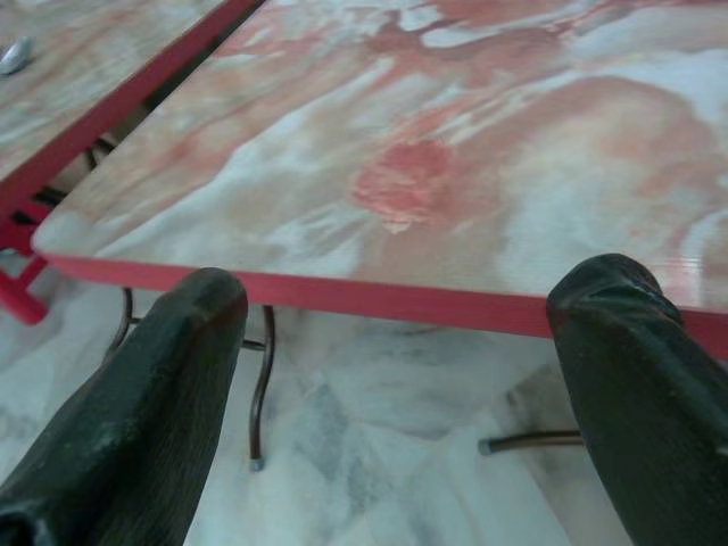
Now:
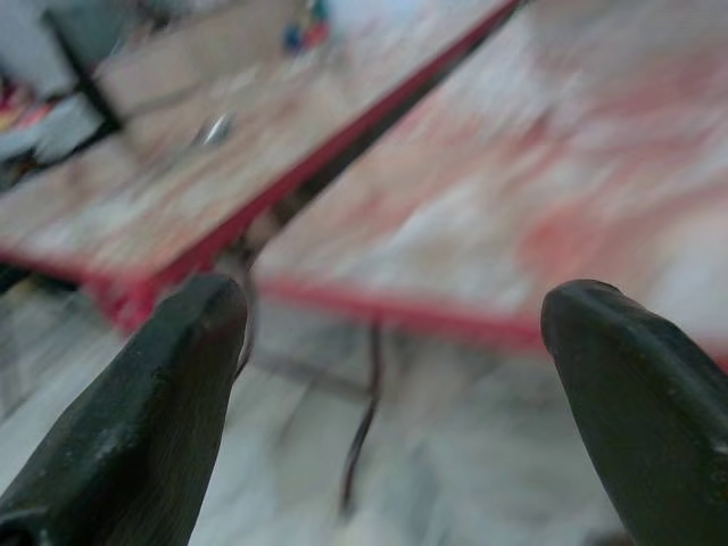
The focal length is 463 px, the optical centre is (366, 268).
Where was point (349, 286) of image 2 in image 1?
[152, 257]
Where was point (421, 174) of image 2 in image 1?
[247, 102]
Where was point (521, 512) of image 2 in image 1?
[424, 428]
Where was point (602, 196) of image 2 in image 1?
[447, 115]
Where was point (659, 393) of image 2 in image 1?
on the gripper
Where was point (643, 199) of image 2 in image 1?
[491, 116]
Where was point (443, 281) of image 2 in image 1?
[262, 241]
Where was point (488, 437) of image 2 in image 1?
[388, 364]
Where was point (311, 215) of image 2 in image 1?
[112, 166]
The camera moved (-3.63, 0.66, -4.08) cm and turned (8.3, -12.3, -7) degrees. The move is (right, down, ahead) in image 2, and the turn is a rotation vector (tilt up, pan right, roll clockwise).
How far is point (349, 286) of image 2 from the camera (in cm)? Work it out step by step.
Same point in image 1: (152, 257)
Lens distortion: small
Corrected for the turn = (152, 257) rotated by (-8.3, 12.3, 7) degrees = (261, 304)
Parallax in x = 261 - 349 = -88 px
Pixels from centre = 261 - 366 = -105 px
Depth = (focal length * move right - pixels from centre * move ahead) / parallax = (463 * (-3.63) - (-105) * (-4.08)) / (-88) = (-1680.69 - 428.4) / (-88) = -2109.09 / (-88) = 24.0 cm
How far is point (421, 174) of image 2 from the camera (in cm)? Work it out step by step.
Same point in image 1: (247, 102)
Lens distortion: small
Corrected for the turn = (247, 102) rotated by (-8.3, 12.3, 7) degrees = (367, 171)
Parallax in x = 367 - 421 = -54 px
Pixels from centre = 367 - 366 = 1 px
Depth = (focal length * move right - pixels from centre * move ahead) / parallax = (463 * (-3.63) - 1 * (-4.08)) / (-54) = (-1680.69 - (-4.08)) / (-54) = -1676.61 / (-54) = 31.0 cm
